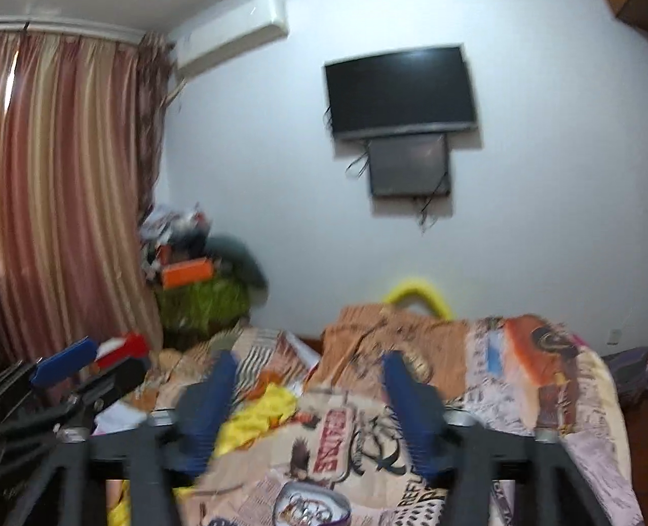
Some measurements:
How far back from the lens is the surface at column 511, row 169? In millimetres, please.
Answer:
1258mm
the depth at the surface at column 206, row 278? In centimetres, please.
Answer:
163.9cm
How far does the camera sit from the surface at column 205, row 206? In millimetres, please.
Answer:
2038mm
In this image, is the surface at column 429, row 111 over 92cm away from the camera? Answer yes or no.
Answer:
Yes
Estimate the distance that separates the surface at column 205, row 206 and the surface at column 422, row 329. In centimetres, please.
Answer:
170.7cm
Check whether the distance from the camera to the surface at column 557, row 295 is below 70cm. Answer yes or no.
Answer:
No
